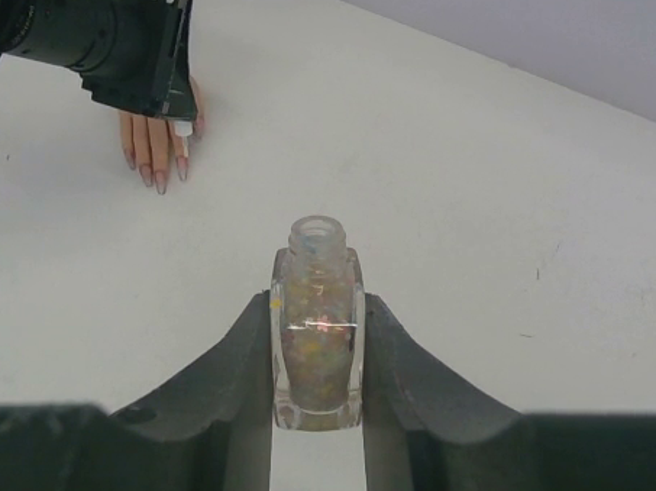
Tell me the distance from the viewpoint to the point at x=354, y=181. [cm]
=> Around 57.5cm.
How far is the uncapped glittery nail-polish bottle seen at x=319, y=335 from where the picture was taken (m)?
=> Close to 0.118m.
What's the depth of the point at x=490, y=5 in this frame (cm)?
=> 66.2cm from the camera.
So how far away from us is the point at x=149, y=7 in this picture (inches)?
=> That's 15.8in.
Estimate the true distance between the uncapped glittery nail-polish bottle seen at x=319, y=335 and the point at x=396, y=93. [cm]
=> ~57.7cm
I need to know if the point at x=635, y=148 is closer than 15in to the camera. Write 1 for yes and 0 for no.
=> 0
